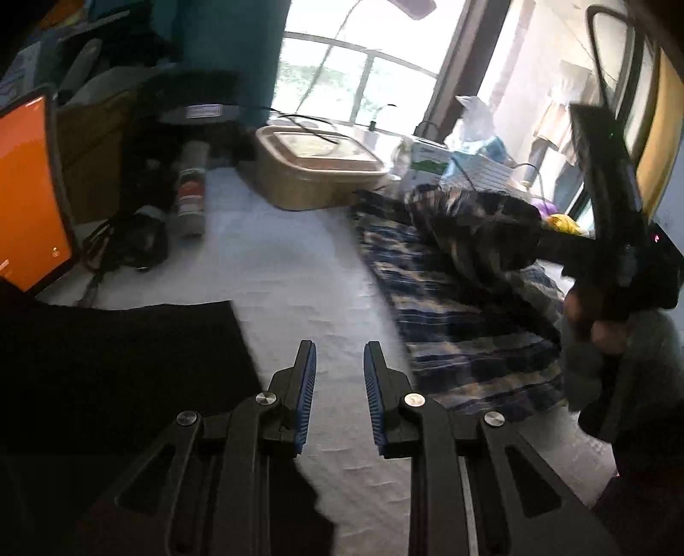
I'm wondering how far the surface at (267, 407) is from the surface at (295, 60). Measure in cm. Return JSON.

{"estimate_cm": 195.2}

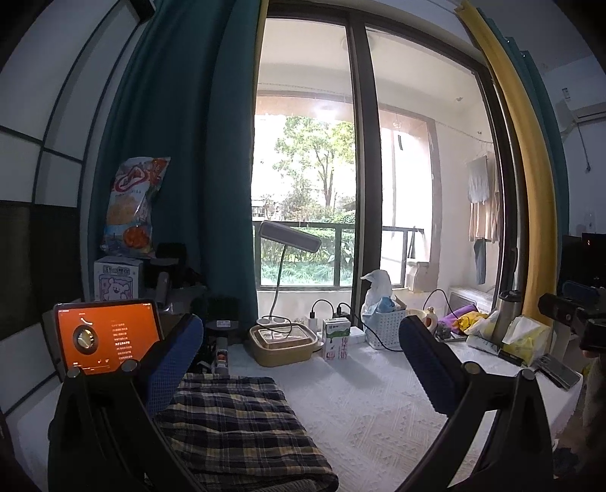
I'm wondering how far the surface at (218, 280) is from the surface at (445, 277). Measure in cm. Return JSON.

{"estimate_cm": 237.9}

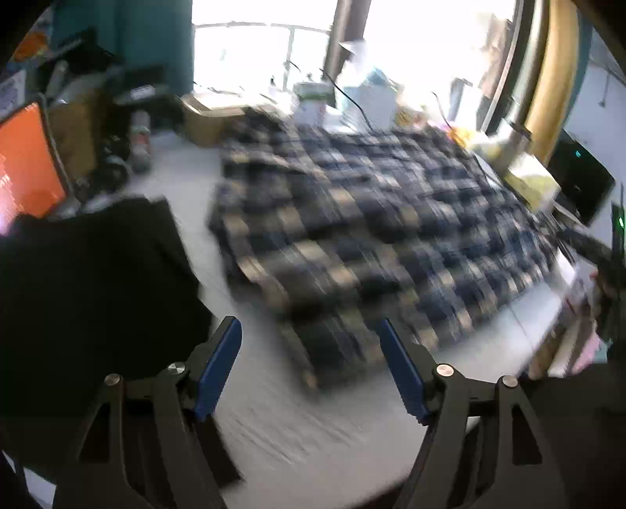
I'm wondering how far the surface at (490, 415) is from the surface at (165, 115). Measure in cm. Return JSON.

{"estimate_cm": 46.3}

